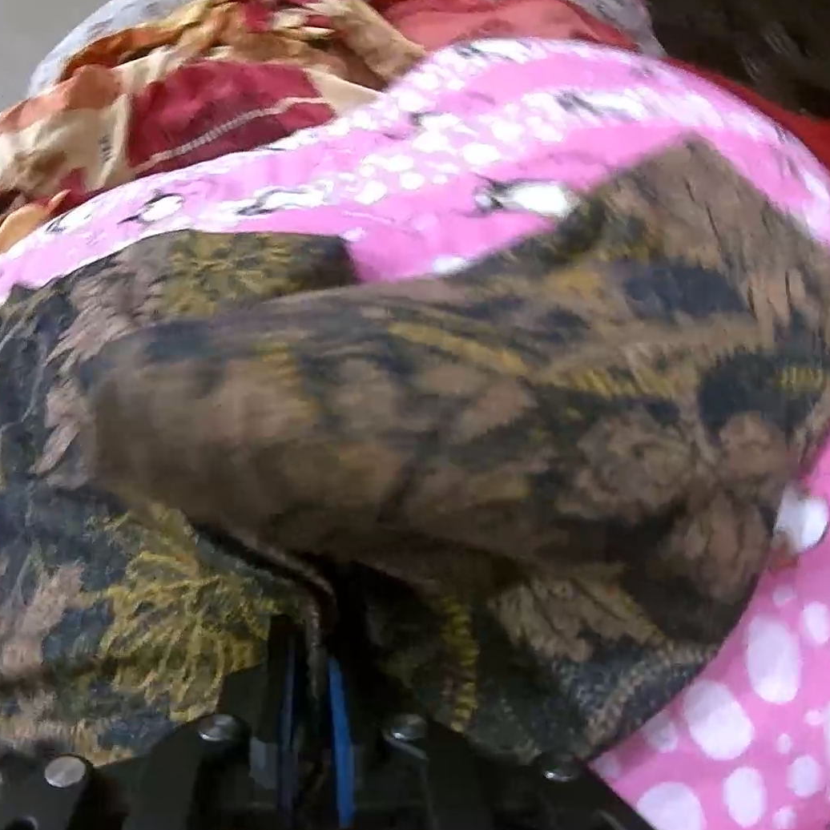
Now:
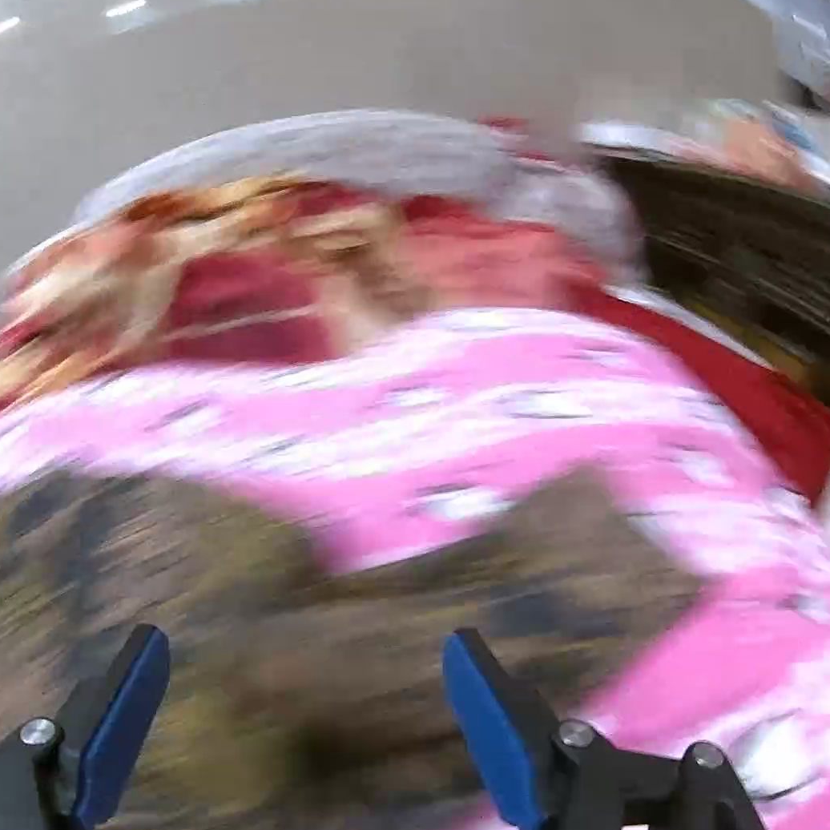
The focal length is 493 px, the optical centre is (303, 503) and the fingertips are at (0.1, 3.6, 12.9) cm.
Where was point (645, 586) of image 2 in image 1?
[823, 296]
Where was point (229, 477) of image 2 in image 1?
[224, 222]
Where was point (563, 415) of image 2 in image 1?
[633, 115]
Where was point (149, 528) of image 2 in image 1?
[119, 300]
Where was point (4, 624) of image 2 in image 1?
out of view
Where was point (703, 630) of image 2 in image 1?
out of view
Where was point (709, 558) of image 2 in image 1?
out of view
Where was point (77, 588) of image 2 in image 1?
[35, 410]
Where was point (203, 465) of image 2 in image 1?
[189, 229]
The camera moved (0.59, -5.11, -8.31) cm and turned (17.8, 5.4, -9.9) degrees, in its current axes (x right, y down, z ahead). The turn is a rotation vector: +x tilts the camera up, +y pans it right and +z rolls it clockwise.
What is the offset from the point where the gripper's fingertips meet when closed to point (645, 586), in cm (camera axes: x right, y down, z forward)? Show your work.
Match in image 1: (823, 296)
Lens distortion: too large to triangulate
Estimated depth ≈ 18.7 cm
Right of the camera ≈ 16.0 cm
Down from the camera ≈ 3.9 cm
From the fingertips = (right, down, depth) - fingertips = (16.0, 3.9, 18.7) - (0.1, 3.6, 12.9) = (15.9, 0.3, 5.8) cm
Would closing now pinch that exact spot? no
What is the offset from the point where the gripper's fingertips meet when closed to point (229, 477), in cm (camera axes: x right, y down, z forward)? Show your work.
Match in image 1: (224, 222)
Lens distortion: too large to triangulate
Estimated depth ≈ 30.8 cm
Right of the camera = (x - centre x) · depth / focal length = (229 - 303) · 30.8 / 493 = -4.6 cm
Down from the camera = (y - centre y) · depth / focal length = (477 - 503) · 30.8 / 493 = -1.6 cm
From the fingertips = (right, down, depth) - fingertips = (-4.6, -1.6, 30.8) - (0.1, 3.6, 12.9) = (-4.7, -5.2, 17.9) cm
Would closing now pinch that exact spot? no
